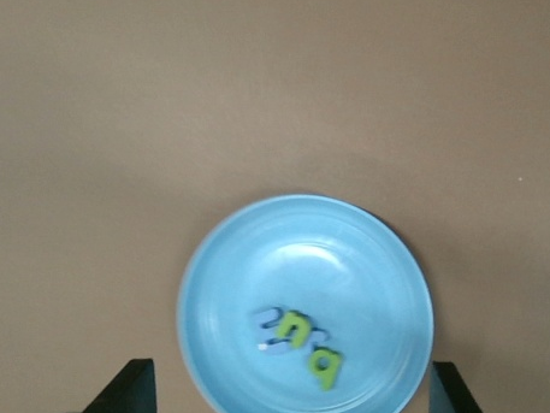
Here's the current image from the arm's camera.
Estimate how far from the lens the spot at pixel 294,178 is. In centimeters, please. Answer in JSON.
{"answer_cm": 38.5}

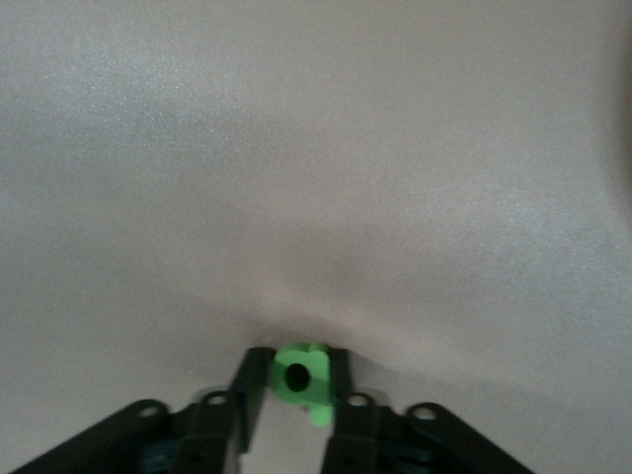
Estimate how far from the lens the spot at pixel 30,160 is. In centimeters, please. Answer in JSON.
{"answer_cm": 14.9}

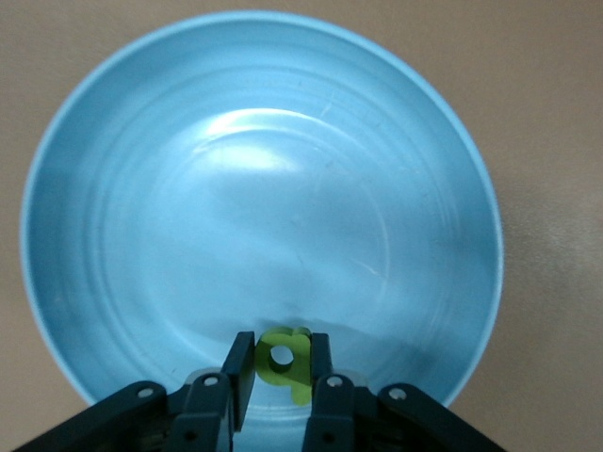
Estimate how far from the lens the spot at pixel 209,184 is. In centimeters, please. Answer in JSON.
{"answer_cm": 16.3}

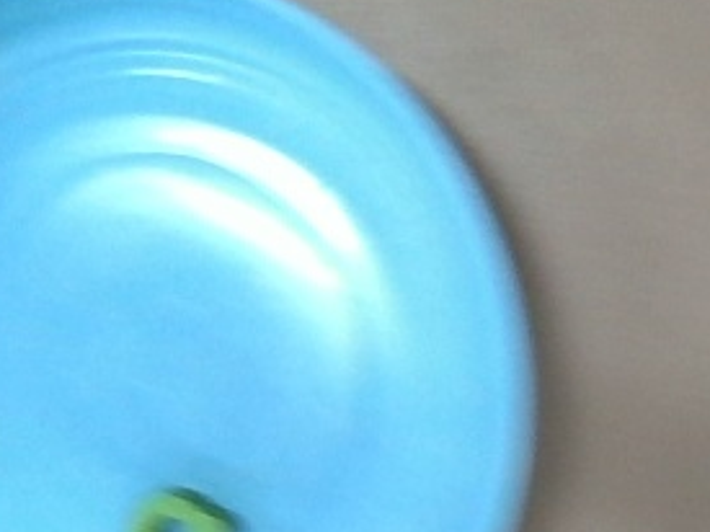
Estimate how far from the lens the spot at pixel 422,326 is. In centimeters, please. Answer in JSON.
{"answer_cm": 23.3}

